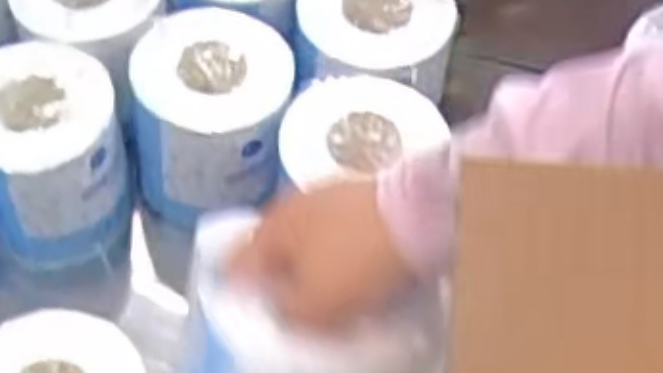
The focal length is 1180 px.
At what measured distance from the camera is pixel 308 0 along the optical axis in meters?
0.748

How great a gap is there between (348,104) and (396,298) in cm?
22.2

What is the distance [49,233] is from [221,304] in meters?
0.235

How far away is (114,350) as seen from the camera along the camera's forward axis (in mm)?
598

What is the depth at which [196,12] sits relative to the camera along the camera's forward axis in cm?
73.3

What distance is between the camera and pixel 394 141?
0.690m

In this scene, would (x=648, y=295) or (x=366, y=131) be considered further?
(x=366, y=131)

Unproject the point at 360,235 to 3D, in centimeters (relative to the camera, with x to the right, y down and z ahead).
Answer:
(1.2, 2.1, 49.6)

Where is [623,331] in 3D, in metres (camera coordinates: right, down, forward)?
(0.085, 0.043, 0.351)

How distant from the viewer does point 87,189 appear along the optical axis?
696 millimetres

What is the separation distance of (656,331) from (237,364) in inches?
7.27

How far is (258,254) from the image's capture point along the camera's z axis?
0.537 meters

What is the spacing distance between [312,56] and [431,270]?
260 mm

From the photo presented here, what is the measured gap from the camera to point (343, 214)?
0.500m

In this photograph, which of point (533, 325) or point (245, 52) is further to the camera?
point (245, 52)

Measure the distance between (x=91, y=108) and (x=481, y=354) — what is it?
15.70 inches

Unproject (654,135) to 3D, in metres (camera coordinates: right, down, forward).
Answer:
(0.119, -0.019, 0.447)

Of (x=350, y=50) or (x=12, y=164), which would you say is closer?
(x=12, y=164)

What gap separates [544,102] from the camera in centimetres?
47.2

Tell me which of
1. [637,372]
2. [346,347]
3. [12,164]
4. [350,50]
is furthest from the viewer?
[350,50]

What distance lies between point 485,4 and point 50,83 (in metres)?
0.327

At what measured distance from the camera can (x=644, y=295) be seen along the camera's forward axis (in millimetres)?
352

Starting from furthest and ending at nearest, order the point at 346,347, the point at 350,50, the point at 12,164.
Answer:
1. the point at 350,50
2. the point at 12,164
3. the point at 346,347
